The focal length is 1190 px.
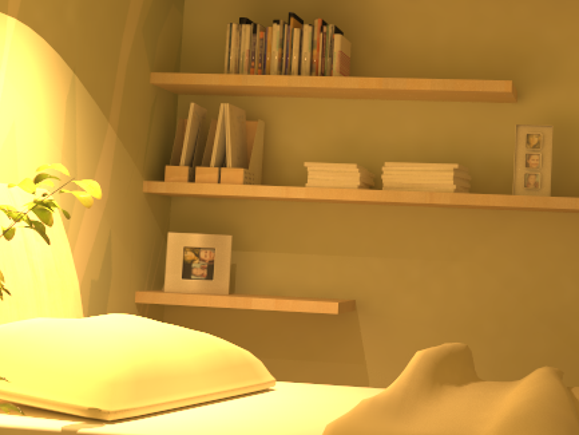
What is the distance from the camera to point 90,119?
155 inches

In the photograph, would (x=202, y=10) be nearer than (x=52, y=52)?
No

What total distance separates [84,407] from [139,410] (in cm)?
12

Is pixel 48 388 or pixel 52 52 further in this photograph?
pixel 52 52

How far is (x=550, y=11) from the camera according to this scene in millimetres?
4338

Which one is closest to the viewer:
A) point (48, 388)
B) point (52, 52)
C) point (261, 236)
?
point (48, 388)

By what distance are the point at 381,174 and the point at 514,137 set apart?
1.75 ft

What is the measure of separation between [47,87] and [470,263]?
1.68 m

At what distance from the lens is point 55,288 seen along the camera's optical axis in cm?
336

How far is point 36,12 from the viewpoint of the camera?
139 inches

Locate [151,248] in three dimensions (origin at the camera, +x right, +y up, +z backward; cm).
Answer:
(-51, -11, -451)

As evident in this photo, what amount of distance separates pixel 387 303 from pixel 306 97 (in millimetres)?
840

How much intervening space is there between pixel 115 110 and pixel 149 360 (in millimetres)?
1620

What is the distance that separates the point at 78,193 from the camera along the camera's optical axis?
96.0 inches

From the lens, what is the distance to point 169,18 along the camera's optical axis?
4555 mm

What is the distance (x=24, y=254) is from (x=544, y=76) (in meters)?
2.07

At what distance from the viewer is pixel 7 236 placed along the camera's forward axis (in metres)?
2.45

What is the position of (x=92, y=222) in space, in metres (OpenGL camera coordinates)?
(-0.64, -0.01, -4.00)

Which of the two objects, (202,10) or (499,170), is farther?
(202,10)

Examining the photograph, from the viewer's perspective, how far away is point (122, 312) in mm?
4280

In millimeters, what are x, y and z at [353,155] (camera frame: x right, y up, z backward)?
(245, 234, -4507)

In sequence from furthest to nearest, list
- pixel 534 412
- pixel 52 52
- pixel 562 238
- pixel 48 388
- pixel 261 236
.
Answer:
1. pixel 261 236
2. pixel 562 238
3. pixel 52 52
4. pixel 48 388
5. pixel 534 412

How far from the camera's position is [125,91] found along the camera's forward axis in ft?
13.7
